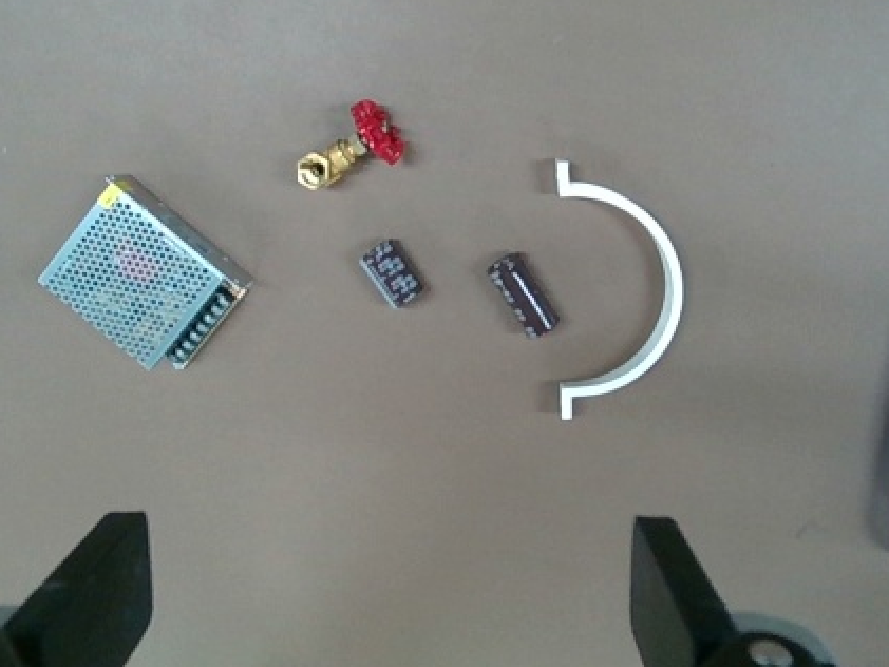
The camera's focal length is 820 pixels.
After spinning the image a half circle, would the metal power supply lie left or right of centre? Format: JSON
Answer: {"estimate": "right"}
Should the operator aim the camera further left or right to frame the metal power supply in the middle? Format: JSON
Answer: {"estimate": "left"}
